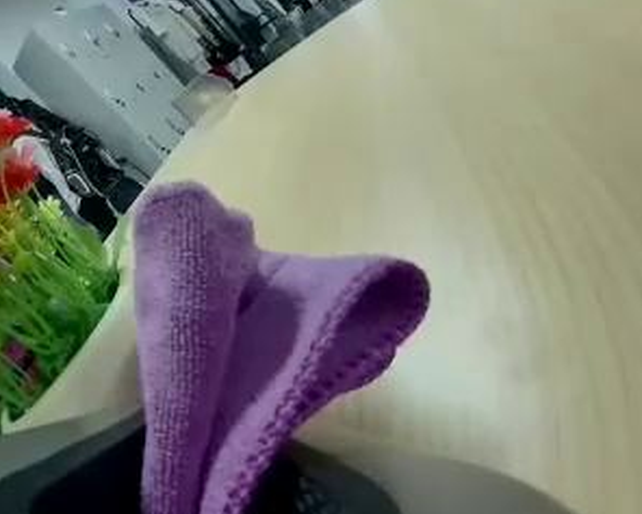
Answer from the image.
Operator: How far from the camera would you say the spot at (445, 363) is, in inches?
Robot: 5.4 in
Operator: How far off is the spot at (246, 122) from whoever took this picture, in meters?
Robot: 0.574 m
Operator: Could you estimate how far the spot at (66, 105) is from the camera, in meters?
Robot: 1.694 m
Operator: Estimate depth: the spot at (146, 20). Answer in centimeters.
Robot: 257.2 cm
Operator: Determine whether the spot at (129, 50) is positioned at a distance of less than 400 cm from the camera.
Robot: yes
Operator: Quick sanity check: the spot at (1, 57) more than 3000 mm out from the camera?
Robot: no
